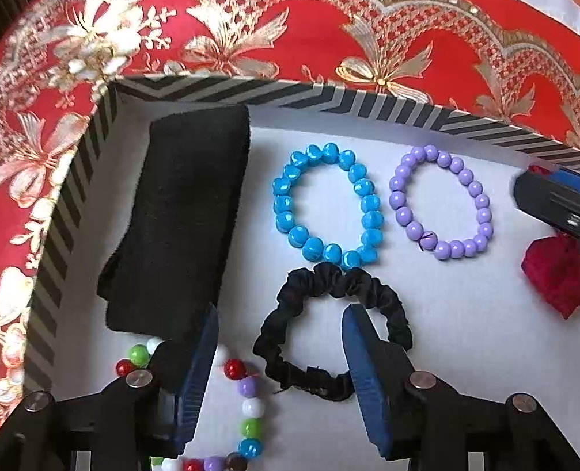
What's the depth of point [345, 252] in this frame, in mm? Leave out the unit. 169
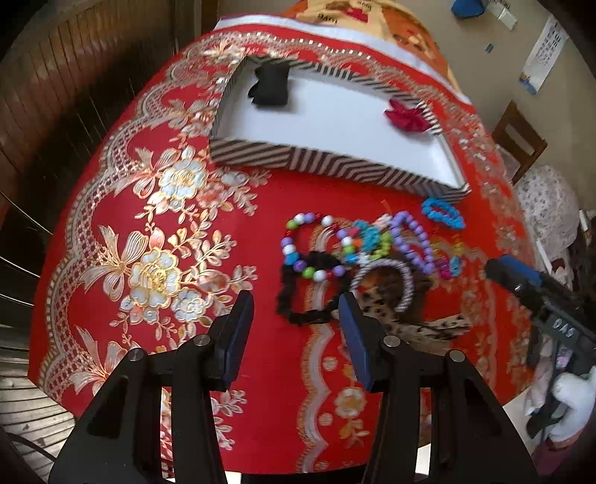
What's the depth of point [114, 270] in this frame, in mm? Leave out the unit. 159
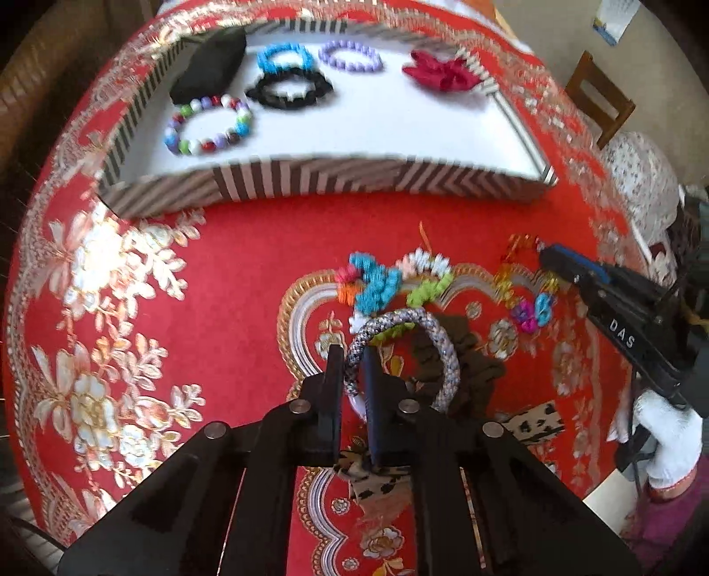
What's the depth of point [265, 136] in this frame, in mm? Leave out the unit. 163
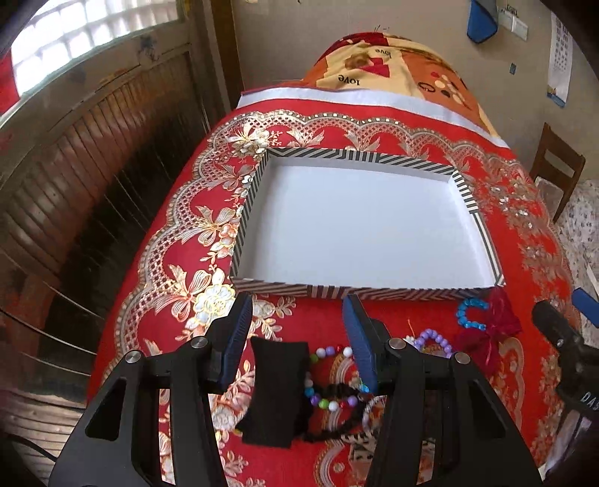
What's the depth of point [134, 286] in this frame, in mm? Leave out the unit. 253
